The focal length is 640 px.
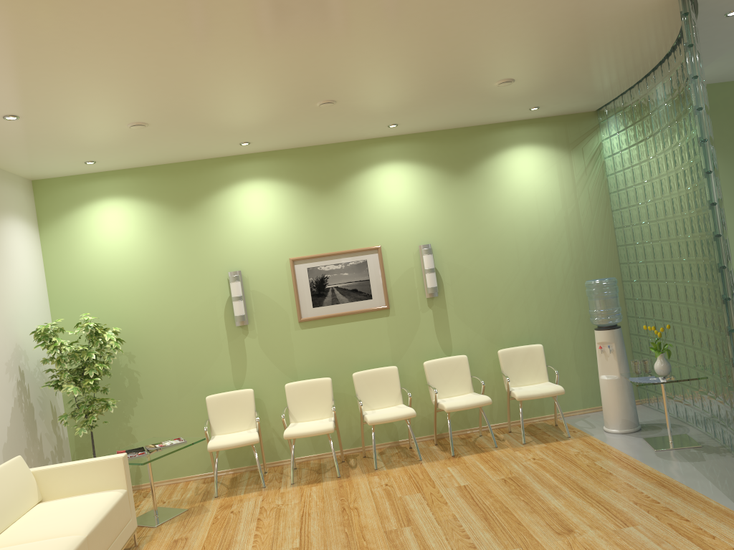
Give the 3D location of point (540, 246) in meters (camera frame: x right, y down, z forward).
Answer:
(1.94, -0.32, 7.09)

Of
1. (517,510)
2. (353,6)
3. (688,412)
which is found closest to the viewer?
(353,6)

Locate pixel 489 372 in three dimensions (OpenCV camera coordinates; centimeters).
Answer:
(135, 108, 701)

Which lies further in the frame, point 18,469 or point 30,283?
point 30,283

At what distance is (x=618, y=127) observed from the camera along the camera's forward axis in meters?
6.75

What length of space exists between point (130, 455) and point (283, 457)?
5.84 ft

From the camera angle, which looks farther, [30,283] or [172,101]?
[30,283]

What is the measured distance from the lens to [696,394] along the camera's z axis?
587cm

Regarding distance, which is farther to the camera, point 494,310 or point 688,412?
point 494,310

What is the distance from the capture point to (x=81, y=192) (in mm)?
6641

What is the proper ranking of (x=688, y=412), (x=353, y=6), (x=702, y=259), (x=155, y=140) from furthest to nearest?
(x=688, y=412) → (x=155, y=140) → (x=702, y=259) → (x=353, y=6)

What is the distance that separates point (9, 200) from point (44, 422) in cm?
214

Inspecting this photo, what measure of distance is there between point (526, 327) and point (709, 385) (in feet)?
6.54

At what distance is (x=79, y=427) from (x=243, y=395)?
1558 mm

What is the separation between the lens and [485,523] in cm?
453

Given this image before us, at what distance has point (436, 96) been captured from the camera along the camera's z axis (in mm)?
5603

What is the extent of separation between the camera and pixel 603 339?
6230 mm

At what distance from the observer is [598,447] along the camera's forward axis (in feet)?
19.2

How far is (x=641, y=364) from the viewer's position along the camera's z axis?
5.92 meters

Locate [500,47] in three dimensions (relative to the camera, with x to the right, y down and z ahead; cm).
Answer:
(96, -163, 455)

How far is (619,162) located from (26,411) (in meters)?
6.38

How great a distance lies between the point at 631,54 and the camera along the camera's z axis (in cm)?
518

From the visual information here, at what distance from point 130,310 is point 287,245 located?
5.85 ft
